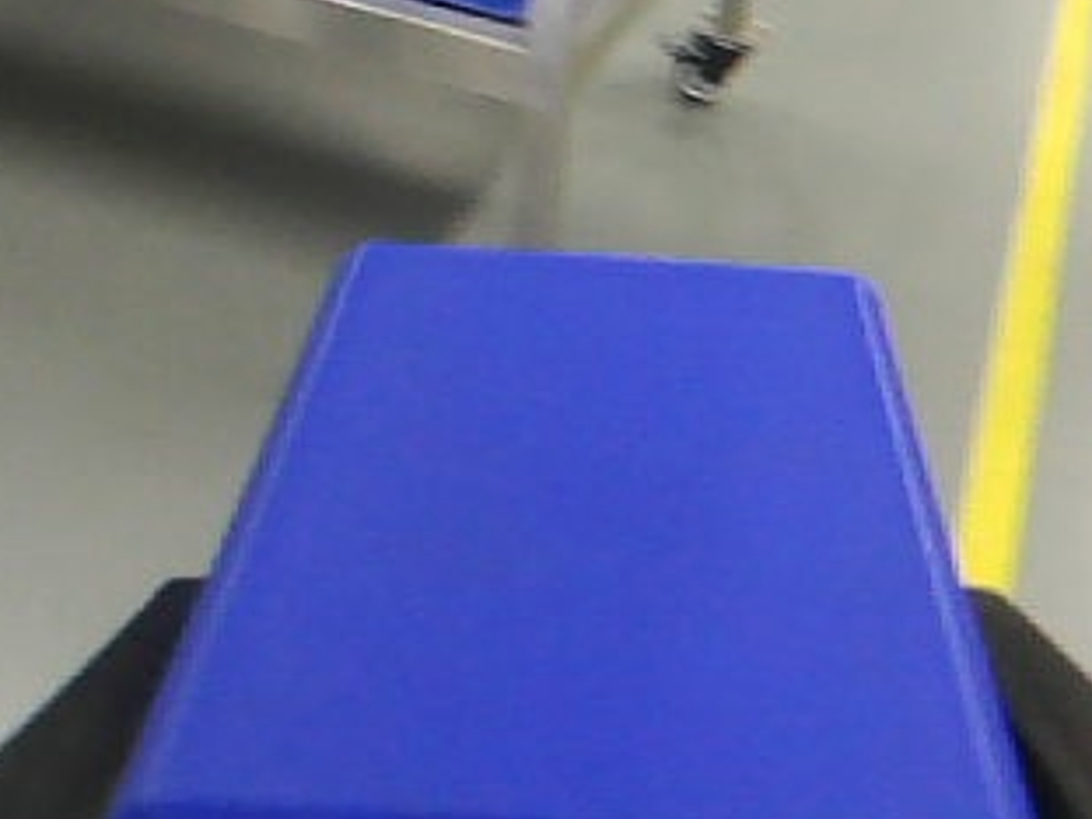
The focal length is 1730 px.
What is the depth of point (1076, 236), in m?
2.13
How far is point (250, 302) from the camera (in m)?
1.85
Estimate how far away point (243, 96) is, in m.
2.21
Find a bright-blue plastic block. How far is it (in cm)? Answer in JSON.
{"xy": [589, 614], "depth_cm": 10.1}
